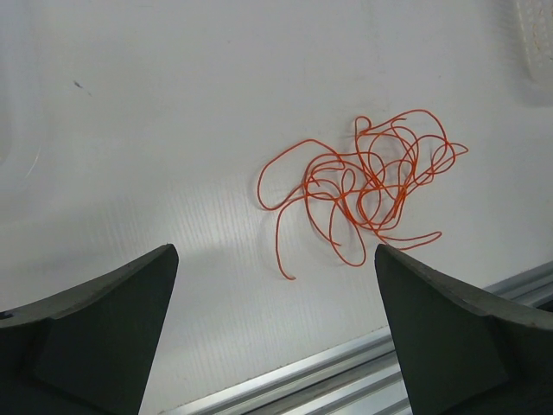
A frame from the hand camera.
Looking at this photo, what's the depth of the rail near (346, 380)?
It's 33.7 centimetres away.
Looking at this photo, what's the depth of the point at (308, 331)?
It's 32.6 centimetres away.
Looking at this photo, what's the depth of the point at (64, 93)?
It's 27.1 centimetres away.
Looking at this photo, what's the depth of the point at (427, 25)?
It's 39.7 centimetres away.
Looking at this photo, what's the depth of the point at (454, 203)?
It's 39.0 centimetres away.
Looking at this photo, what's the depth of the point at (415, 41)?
It's 38.8 centimetres away.
